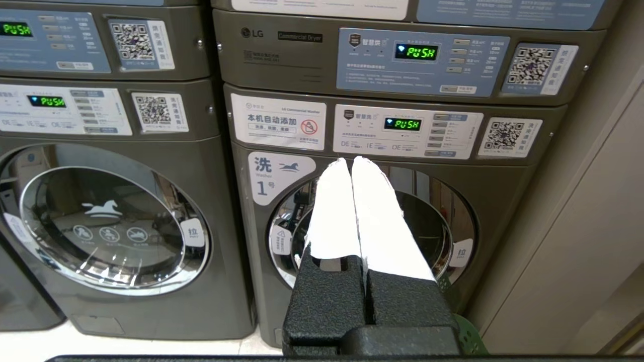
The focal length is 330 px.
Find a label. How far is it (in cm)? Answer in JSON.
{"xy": [275, 122], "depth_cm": 66.1}
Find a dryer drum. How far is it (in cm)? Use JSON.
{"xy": [110, 219], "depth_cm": 87.3}
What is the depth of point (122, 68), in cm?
62.4
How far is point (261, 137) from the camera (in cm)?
68.7
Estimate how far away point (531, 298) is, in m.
0.94
